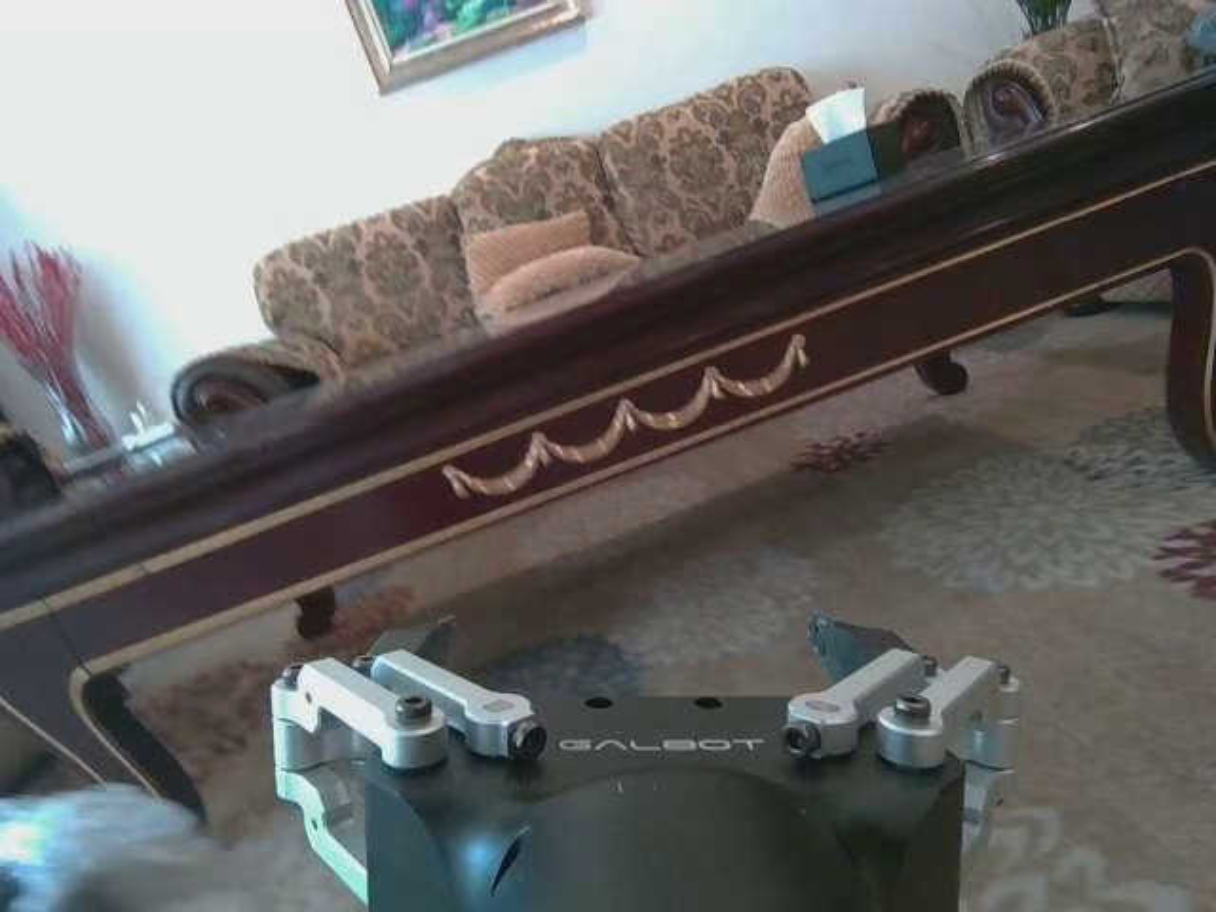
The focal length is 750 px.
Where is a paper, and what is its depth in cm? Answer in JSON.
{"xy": [838, 114], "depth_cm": 120.4}
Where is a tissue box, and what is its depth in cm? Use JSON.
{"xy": [863, 156], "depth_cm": 114.9}
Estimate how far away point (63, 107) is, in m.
2.60
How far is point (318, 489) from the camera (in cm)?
86.1
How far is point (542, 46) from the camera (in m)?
2.70
